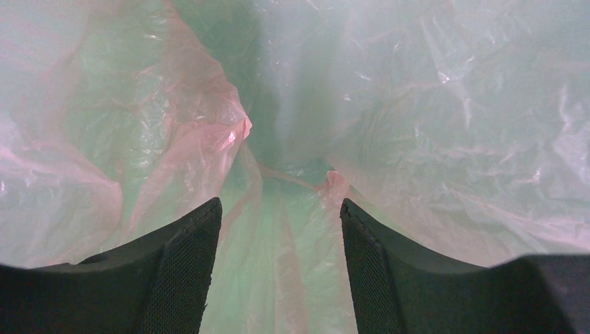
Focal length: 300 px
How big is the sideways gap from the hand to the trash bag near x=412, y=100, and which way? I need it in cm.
5.4 centimeters to the right

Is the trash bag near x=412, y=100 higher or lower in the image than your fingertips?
higher

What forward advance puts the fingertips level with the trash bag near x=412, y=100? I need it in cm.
1.5 centimeters

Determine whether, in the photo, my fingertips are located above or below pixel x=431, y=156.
below

